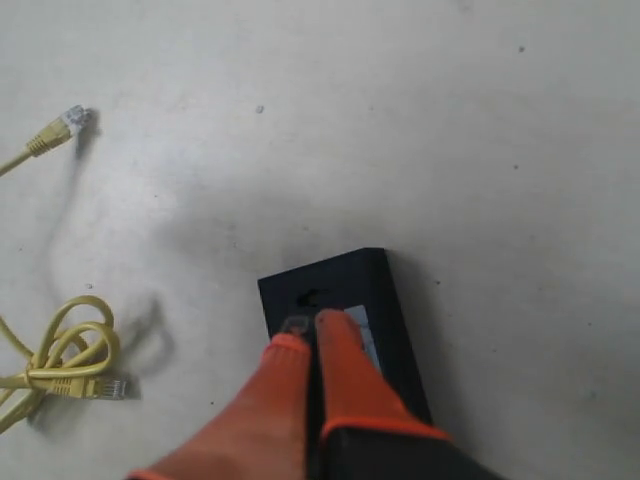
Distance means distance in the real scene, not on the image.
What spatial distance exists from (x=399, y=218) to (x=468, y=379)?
69 millimetres

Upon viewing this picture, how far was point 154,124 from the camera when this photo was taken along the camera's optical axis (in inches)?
10.91

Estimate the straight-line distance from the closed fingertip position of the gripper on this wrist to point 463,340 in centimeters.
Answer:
9.4

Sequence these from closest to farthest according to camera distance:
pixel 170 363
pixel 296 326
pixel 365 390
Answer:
pixel 365 390, pixel 296 326, pixel 170 363

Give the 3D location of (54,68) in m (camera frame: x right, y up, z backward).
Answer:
(-0.170, 0.097, -0.321)

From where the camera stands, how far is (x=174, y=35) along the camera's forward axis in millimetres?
274

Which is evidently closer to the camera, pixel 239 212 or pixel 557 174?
pixel 557 174

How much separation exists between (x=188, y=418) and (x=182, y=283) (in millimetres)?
68

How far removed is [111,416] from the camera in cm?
27.8

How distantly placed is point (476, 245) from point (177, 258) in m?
0.154

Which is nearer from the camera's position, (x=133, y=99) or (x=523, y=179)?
(x=523, y=179)

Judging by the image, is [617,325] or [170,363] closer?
[617,325]

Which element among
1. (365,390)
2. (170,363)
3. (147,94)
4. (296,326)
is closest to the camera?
(365,390)

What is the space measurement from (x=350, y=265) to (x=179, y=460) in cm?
13.4

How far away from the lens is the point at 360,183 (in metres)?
0.217

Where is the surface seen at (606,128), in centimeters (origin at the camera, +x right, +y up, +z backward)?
(10.2, 3.2, -17.6)

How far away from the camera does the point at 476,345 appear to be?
191 mm

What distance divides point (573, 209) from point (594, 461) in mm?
87

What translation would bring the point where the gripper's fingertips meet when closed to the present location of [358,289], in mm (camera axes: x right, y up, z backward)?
(16, 5, -69)

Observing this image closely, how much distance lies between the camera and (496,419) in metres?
0.186

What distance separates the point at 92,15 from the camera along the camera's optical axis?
307mm

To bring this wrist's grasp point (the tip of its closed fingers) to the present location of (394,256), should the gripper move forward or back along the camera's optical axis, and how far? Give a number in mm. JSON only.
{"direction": "forward", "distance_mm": 88}

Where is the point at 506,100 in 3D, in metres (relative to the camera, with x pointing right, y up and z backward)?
(0.073, 0.046, -0.192)

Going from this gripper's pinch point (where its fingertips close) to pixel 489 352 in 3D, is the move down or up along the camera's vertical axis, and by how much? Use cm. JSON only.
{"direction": "down", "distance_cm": 1.9}

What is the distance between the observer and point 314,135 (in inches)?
9.04

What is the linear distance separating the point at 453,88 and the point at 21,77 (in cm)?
29.2

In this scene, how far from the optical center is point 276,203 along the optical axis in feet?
0.778
